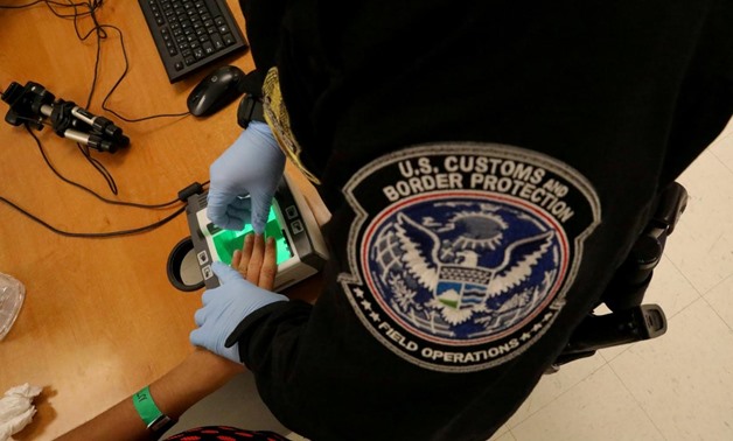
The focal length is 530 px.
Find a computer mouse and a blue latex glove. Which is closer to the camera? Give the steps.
Computer mouse: at (216, 91), depth ≈ 81.8 cm
Blue latex glove: at (245, 179), depth ≈ 72.3 cm
Depths: 72.3 < 81.8
Closer to the camera: blue latex glove
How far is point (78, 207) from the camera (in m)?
0.824
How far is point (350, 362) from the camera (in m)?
0.457
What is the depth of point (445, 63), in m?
0.341
